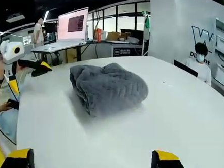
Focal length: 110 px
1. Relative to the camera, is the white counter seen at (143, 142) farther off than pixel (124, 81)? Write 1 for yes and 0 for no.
0
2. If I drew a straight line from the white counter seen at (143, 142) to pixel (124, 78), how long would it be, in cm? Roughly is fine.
It comes to 16 centimeters.
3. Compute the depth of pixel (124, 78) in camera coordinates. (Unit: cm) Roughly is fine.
Roughly 28 centimeters.
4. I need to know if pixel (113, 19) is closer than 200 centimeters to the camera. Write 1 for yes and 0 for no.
0
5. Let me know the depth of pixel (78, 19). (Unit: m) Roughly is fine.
0.59 meters from the camera.
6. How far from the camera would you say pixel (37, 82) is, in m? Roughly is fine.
Roughly 0.40 meters.
